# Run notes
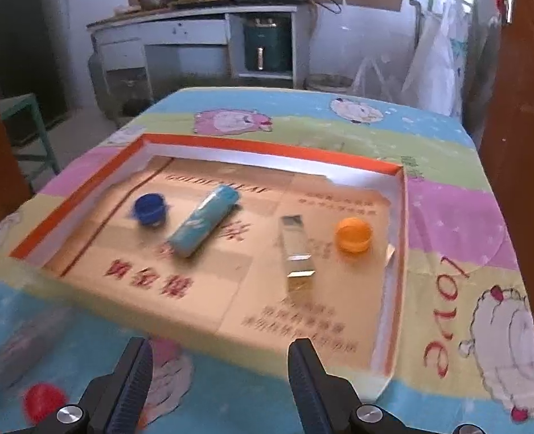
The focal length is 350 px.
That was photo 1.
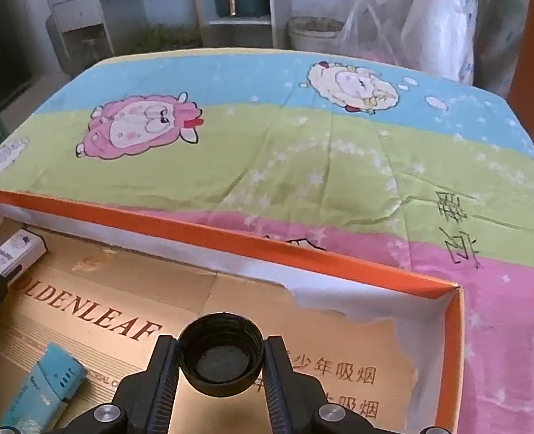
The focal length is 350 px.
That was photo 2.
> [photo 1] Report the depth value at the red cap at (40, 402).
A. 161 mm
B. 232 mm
A
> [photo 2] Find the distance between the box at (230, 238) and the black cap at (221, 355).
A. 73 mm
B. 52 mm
B
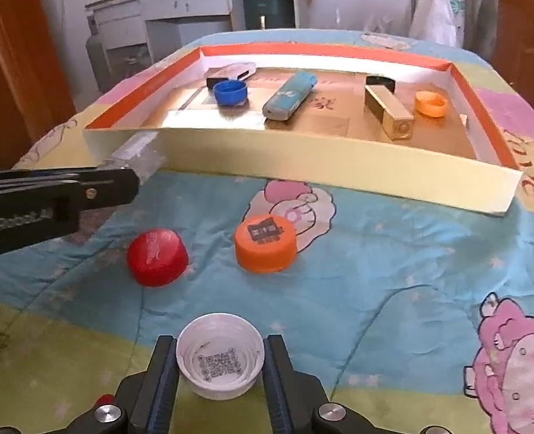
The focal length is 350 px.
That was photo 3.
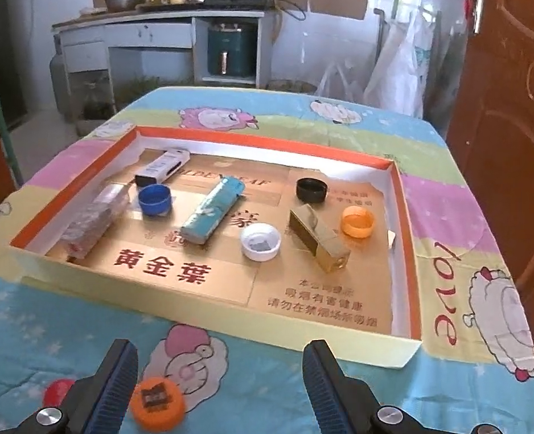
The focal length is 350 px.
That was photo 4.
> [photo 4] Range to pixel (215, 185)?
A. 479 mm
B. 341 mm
B
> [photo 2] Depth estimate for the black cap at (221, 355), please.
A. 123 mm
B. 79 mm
A
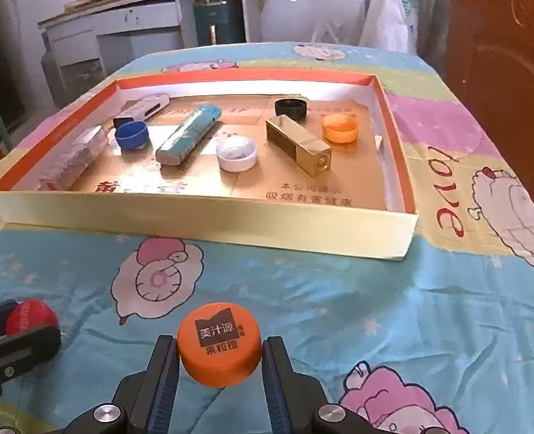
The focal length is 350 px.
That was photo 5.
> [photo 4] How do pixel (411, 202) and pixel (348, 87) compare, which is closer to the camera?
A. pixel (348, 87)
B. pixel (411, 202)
B
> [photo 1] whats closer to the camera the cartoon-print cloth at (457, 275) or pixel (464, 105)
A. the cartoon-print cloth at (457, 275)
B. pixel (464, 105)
A
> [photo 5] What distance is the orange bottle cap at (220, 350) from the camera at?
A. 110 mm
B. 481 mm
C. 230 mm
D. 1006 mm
A
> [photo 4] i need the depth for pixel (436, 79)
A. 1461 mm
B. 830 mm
A
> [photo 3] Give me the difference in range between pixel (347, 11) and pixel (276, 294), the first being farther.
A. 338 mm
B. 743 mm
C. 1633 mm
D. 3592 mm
C
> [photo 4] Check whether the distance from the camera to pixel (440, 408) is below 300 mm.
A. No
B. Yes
B
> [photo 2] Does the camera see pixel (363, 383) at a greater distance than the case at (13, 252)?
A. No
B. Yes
A
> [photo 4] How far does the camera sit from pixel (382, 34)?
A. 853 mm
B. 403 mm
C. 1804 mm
C
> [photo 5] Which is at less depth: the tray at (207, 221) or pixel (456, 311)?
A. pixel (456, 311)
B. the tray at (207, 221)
A
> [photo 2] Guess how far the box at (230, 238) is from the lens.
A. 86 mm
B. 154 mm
B
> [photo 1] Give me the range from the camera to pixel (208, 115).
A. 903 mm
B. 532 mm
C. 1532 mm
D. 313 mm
B
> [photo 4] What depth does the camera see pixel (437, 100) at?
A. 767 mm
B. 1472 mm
B
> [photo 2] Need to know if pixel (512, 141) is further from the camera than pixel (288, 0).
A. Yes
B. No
B
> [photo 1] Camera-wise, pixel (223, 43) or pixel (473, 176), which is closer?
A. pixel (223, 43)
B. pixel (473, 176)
B
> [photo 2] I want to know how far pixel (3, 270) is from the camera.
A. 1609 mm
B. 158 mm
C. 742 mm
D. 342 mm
B
